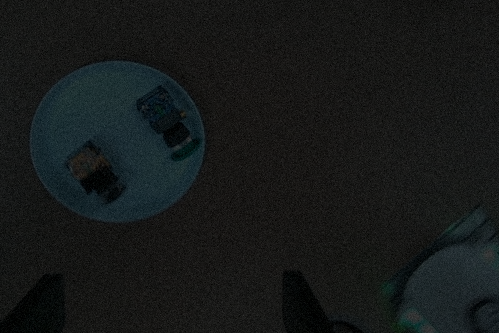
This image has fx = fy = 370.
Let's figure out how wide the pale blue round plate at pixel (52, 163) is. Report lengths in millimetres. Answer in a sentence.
For the pale blue round plate at pixel (52, 163), the width is 183 mm.

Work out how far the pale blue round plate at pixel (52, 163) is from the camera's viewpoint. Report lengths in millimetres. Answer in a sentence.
As far as I can tell, the pale blue round plate at pixel (52, 163) is 404 mm from the camera.

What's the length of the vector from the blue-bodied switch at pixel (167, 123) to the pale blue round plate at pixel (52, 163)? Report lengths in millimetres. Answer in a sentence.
The segment joining the blue-bodied switch at pixel (167, 123) and the pale blue round plate at pixel (52, 163) has a length of 135 mm.

